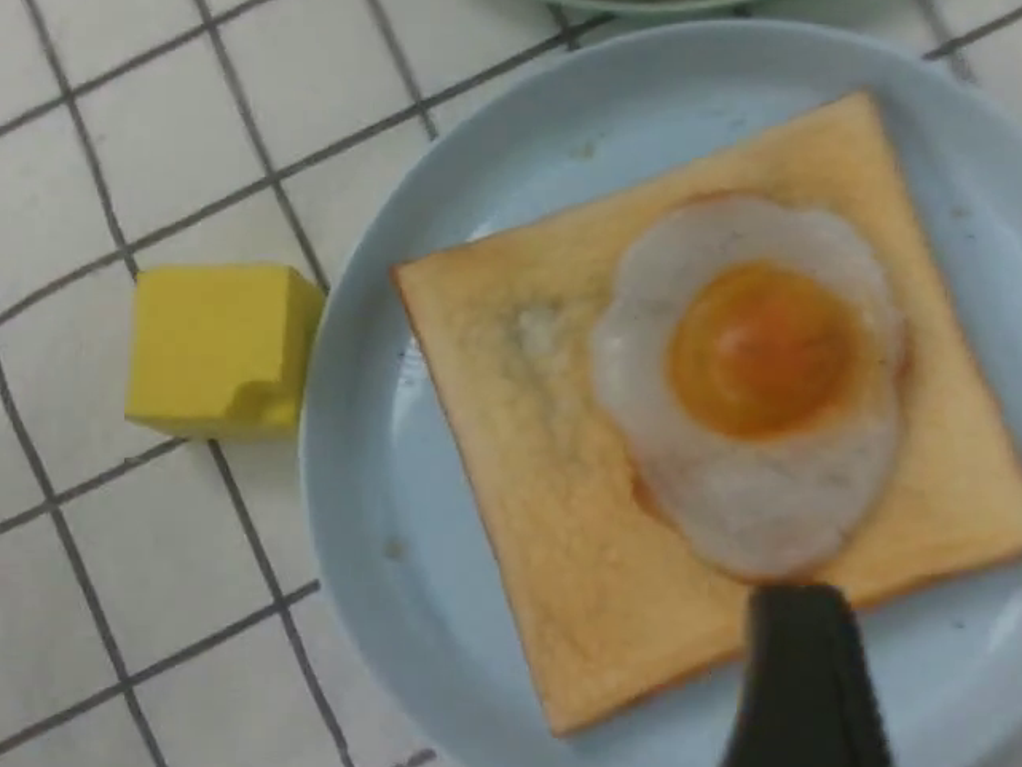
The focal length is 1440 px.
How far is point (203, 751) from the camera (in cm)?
34.0
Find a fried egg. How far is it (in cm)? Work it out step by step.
Location: (748, 327)
Opposite edges: (742, 577), (750, 195)
Size in pixels = √((750 − 742)² + (577 − 195)²) = 382 px
Real size ≈ 8.5 cm
Depth = focal length × real size ÷ size in pixels = 1440 × 8.5 ÷ 382 = 32.0 cm
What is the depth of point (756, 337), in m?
0.31
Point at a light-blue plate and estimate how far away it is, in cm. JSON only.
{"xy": [678, 88], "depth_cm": 34.6}
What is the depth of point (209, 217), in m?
0.36
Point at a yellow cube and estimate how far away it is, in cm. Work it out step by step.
Location: (224, 314)
Opposite edges: (132, 342), (307, 358)
Size in pixels = √((307 − 132)² + (358 − 342)²) = 176 px
Real size ≈ 3.8 cm
Depth = focal length × real size ÷ size in pixels = 1440 × 3.8 ÷ 176 = 31.1 cm
